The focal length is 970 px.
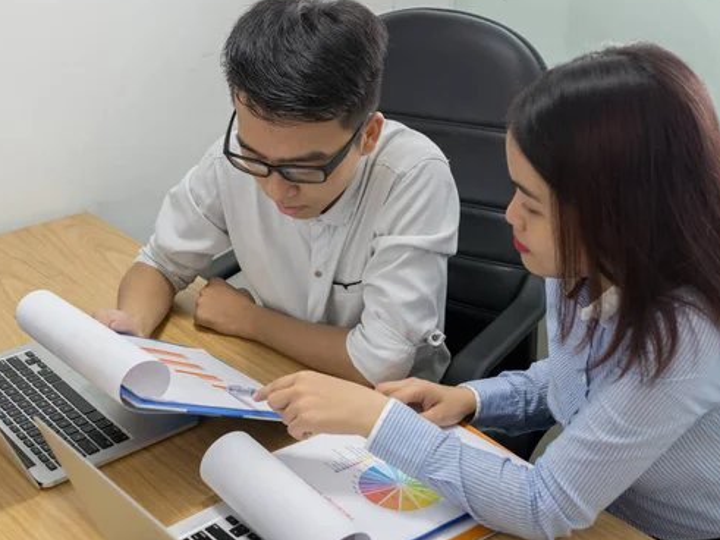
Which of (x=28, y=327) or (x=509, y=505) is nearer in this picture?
(x=509, y=505)

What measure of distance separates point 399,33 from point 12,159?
2.49ft

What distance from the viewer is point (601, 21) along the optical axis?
2.19m

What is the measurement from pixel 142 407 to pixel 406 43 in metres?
0.94

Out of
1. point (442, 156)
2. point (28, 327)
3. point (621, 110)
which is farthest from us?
point (442, 156)

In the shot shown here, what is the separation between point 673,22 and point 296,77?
3.77 feet

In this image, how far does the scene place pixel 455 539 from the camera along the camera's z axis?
106 centimetres

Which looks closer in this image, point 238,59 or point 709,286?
point 709,286

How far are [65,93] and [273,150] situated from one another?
0.74m

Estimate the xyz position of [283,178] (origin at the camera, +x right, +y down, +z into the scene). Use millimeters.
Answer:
(-102, -122, 1291)

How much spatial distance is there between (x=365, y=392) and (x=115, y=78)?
1028 mm

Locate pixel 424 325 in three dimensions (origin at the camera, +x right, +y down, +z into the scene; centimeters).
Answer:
(9, 8, 138)

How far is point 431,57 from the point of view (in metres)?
1.73

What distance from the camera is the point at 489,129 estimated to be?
1.70 metres

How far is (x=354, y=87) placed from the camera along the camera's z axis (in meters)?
1.29

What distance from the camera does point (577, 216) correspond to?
1023mm

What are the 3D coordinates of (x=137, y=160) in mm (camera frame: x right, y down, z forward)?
(-459, -225, 1987)

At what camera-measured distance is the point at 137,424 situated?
1253 millimetres

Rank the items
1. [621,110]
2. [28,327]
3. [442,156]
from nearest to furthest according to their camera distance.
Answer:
[621,110] < [28,327] < [442,156]

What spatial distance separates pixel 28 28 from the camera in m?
1.73

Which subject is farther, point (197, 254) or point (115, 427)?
point (197, 254)

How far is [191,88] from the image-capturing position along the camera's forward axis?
2007 millimetres

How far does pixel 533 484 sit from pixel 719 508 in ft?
0.92
